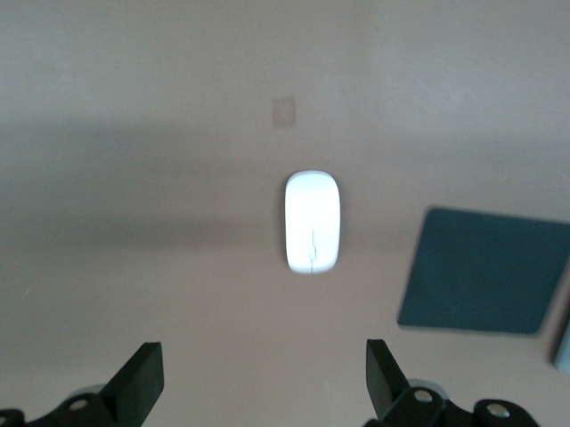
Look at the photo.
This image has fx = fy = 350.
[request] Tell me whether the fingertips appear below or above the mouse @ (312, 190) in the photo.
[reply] The fingertips appear below the mouse @ (312, 190) in the photo.
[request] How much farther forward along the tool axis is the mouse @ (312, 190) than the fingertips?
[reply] Around 8.0in to go.
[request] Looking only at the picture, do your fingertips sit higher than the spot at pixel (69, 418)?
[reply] Yes.
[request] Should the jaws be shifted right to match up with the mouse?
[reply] yes
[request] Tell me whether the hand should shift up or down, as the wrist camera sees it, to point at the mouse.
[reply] Up, in its own frame.
